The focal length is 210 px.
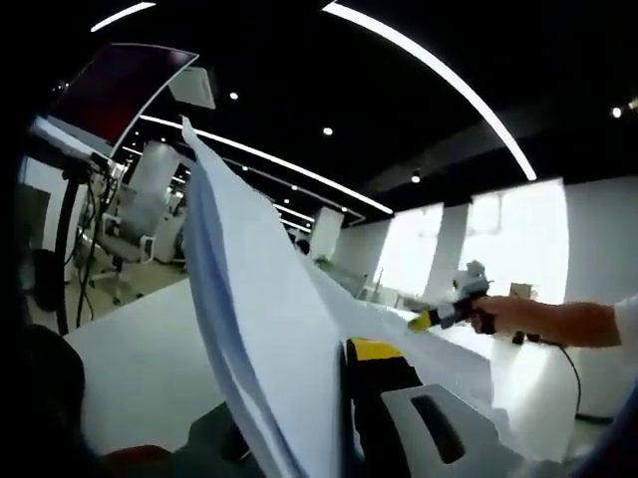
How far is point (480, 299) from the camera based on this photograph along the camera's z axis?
32.6 centimetres

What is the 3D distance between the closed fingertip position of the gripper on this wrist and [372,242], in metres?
5.683

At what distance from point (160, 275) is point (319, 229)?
4565mm

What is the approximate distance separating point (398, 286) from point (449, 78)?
3627 mm

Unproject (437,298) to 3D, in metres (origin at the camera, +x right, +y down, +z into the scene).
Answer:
(1.570, 0.927, 2.989)

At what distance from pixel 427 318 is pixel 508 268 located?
2621mm

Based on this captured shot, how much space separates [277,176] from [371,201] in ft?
8.652

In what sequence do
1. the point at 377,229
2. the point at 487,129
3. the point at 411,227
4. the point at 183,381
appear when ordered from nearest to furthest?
the point at 183,381, the point at 487,129, the point at 411,227, the point at 377,229

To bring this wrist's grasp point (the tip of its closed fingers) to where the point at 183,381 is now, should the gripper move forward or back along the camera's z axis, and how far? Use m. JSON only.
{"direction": "back", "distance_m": 0.026}

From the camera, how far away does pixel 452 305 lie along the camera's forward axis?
0.347 metres

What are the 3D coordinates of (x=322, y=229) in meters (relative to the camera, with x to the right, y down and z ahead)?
(-0.458, -0.304, 6.207)

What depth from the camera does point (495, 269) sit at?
2.218 m

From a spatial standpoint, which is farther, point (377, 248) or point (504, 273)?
point (377, 248)

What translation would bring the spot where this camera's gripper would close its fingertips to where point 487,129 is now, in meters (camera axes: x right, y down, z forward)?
(1.732, -1.319, 1.594)

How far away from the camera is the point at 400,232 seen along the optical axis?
468.3cm

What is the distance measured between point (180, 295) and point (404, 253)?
432.5 centimetres

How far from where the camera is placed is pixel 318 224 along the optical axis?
6.162 metres

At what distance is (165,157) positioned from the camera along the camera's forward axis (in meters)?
4.265

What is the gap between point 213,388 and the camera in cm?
11.2

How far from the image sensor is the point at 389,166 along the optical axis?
11.037 feet

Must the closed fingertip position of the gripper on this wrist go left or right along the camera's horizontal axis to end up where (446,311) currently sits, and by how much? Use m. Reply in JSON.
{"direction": "right", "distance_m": 0.209}

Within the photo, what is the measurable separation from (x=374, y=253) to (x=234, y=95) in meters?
4.660

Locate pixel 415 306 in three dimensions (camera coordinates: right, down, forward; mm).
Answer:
(1217, 1048, 3054)

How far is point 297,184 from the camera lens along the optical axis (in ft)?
18.192

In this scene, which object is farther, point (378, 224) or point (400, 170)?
point (378, 224)

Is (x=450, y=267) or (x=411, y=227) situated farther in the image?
(x=411, y=227)

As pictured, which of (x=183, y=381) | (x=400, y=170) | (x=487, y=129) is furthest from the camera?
(x=400, y=170)
